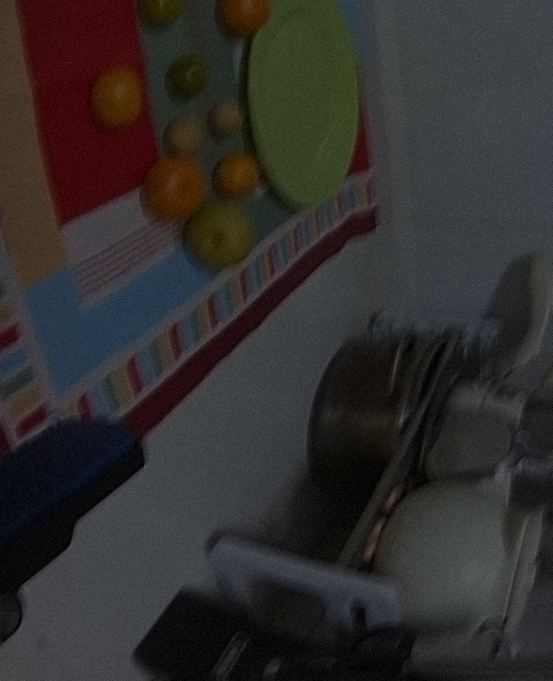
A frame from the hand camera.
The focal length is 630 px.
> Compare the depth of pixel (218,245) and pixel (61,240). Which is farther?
pixel (218,245)
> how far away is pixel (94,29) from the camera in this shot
about 33.6 cm
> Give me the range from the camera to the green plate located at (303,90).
about 56.4 cm
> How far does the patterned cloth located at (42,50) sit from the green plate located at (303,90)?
about 31.3 cm
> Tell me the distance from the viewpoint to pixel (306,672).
about 42.1 cm
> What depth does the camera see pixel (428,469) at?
about 59.2 cm
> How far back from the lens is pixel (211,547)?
about 54.9 cm
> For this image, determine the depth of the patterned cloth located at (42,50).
about 30.8 cm
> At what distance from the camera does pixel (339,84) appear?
about 61.5 cm
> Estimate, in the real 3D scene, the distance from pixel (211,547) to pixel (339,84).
about 47.7 cm
